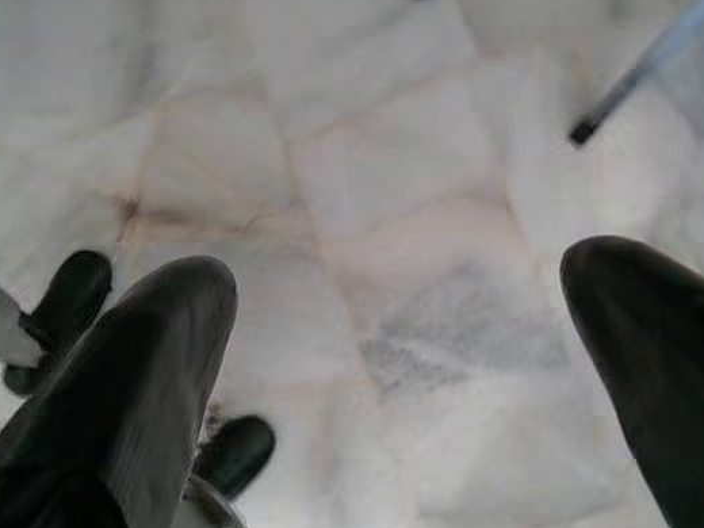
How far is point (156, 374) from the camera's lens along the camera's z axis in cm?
6.8

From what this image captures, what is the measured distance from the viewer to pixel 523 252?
691 millimetres

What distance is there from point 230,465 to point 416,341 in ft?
0.855

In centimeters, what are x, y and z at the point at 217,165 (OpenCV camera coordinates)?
(-17.1, -12.5, 68.3)

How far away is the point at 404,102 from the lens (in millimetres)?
697

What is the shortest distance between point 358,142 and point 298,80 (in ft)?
0.367

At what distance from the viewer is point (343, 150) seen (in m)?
0.690

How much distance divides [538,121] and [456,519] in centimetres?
50.3

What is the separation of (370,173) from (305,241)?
11.8 centimetres

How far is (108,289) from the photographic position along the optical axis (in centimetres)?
67.5

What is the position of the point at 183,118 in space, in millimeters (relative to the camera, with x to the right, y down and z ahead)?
(-215, -186, 685)

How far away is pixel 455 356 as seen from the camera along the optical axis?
2.219 ft

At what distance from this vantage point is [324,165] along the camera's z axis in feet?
2.258

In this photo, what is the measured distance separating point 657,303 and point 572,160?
68.1cm

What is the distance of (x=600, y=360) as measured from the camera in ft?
0.304

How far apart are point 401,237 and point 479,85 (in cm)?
22.1

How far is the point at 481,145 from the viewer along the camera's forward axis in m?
0.697

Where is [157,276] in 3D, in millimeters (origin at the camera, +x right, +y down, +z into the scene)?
(-31, 2, 85)
